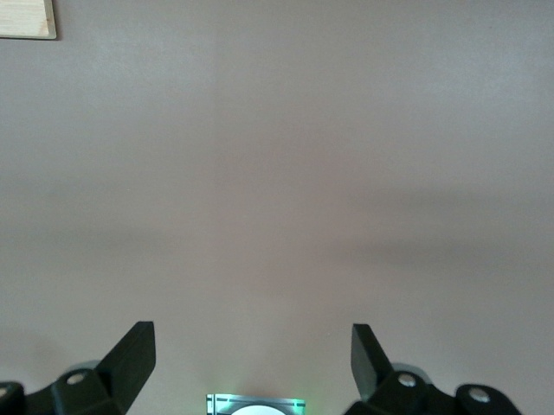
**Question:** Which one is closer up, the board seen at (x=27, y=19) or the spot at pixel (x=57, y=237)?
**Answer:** The board seen at (x=27, y=19) is closest.

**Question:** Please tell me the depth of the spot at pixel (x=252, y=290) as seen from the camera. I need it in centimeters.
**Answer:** Estimated at 59.1cm.

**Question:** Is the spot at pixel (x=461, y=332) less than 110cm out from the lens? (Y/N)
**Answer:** Y

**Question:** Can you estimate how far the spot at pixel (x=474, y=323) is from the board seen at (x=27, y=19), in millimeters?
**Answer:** I get 864mm.

